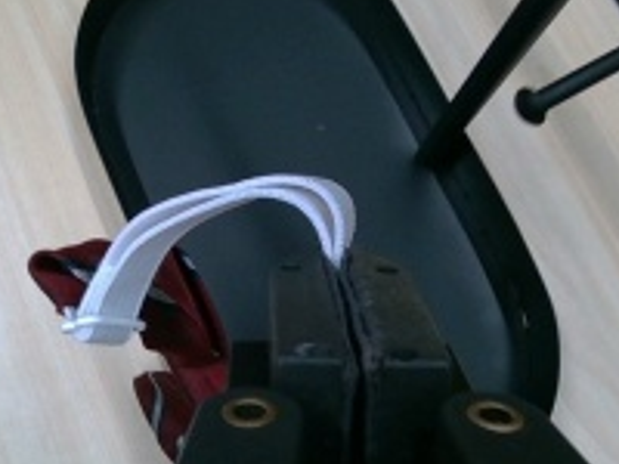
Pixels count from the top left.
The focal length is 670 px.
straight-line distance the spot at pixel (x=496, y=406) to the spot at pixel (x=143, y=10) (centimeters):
31.7
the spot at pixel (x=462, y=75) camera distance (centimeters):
35.6
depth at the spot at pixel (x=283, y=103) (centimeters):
33.7
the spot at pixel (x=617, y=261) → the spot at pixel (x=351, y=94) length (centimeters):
15.4
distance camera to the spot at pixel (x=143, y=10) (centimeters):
34.3
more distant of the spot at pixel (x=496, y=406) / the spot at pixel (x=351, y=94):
spot at pixel (x=351, y=94)
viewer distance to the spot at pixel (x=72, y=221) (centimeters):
31.3
